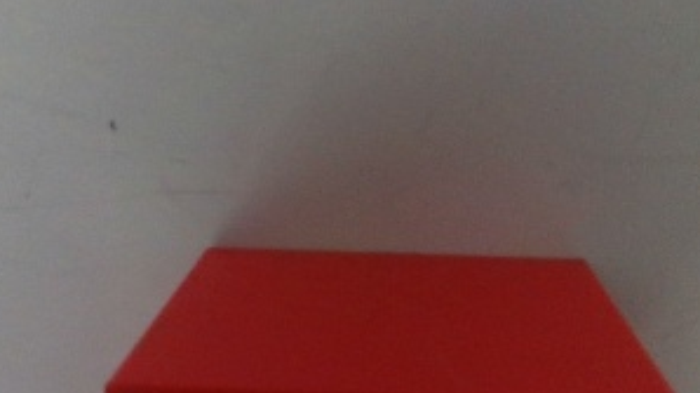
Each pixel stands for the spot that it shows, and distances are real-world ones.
spatial distance the spot at (442, 278) to the spot at (311, 241) = 20 mm.
est. distance the spot at (88, 245) to the spot at (186, 12) = 33 mm.
measured depth of the spot at (205, 224) = 139 mm.
the spot at (442, 278) z-depth = 127 mm.
the spot at (12, 125) to the spot at (290, 95) dist = 37 mm.
